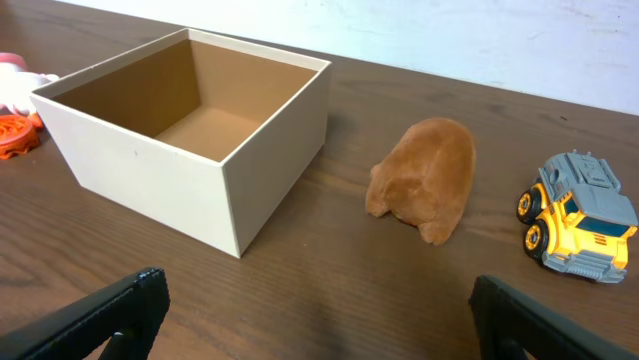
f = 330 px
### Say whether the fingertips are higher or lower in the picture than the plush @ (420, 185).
lower

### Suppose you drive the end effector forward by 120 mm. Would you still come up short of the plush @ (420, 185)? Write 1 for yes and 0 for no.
1

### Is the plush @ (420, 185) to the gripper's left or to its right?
right

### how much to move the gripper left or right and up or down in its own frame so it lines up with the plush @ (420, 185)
84 mm right, 44 mm down

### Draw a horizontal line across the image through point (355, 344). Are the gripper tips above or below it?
above

